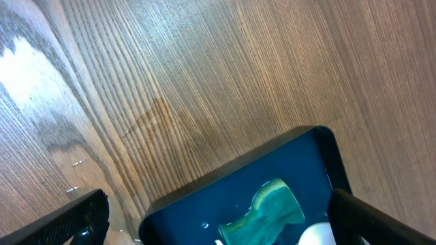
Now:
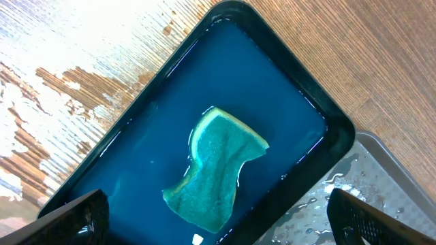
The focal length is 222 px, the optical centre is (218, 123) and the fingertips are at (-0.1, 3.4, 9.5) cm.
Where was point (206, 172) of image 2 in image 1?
[264, 223]
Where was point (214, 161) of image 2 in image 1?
[272, 217]
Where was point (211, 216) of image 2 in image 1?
out of view
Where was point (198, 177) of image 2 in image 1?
[253, 223]
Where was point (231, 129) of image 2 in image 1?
[290, 198]
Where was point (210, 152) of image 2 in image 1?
[272, 209]
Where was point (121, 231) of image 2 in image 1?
[166, 240]
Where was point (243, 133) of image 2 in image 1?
[296, 203]
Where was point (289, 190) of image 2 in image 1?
out of view
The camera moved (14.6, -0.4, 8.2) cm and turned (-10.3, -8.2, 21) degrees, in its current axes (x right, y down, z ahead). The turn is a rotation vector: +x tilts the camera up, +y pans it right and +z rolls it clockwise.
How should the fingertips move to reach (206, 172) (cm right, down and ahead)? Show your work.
Match in image 1: (264, 223)
Lens distortion: small
Without the rotation = (264, 223) rotated by (10.3, 8.2, -21) degrees = (320, 154)
Parallax in x = 320 − 206 = 114 px
Pixels from centre = 320 − 218 = 102 px
Depth = (focal length × move right − pixels from centre × move ahead) / parallax = (222 × 14.6 − 102 × 8.2) / 114 = (3241.2 − 836.4) / 114 = 2404.8 / 114 = 21.1 cm
Right of the camera = (x − centre x) × depth / focal length = (206 − 218) × 21.1 / 222 = -1.1 cm
Down from the camera = (y − centre y) × depth / focal length = (172 − 123) × 21.1 / 222 = 4.7 cm
Offset = (right, down, depth) − fingertips = (-1.1, 4.7, 21.1) − (-0.1, 3.4, 9.5) = (-1.0, 1.3, 11.6) cm
Between the fingers? no
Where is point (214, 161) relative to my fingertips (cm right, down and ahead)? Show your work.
Match in image 1: (272, 217)
Lens distortion: small
Without the rotation = (272, 217) rotated by (10.3, 8.2, -21) degrees = (327, 146)
Parallax in x = 327 − 214 = 113 px
Pixels from centre = 327 − 218 = 109 px
Depth = (focal length × move right − pixels from centre × move ahead) / parallax = (222 × 14.6 − 109 × 8.2) / 113 = (3241.2 − 893.8) / 113 = 2347.4 / 113 = 20.8 cm
Right of the camera = (x − centre x) × depth / focal length = (214 − 218) × 20.8 / 222 = -0.4 cm
Down from the camera = (y − centre y) × depth / focal length = (161 − 123) × 20.8 / 222 = 3.6 cm
Offset = (right, down, depth) − fingertips = (-0.4, 3.6, 20.8) − (-0.1, 3.4, 9.5) = (-0.3, 0.2, 11.3) cm
Between the fingers? no
